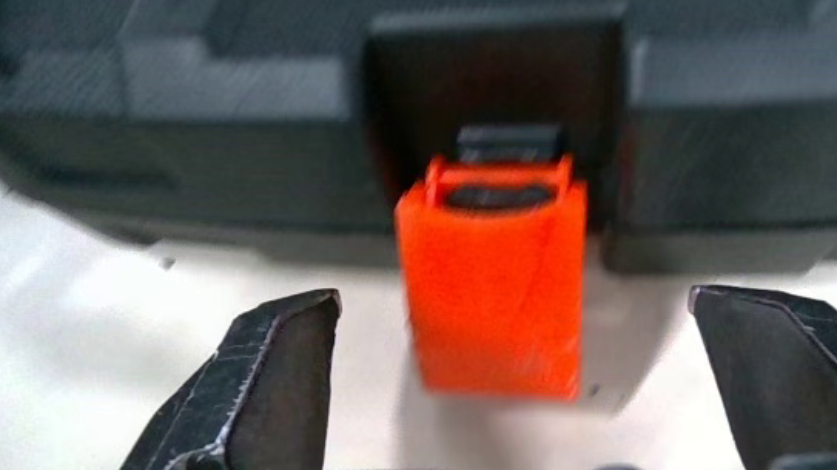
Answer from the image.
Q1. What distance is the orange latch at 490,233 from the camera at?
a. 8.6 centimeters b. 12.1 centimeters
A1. a.

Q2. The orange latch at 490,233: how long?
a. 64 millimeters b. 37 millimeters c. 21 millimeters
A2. b.

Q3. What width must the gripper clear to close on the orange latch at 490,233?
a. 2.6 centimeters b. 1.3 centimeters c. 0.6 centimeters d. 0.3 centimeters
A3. a.

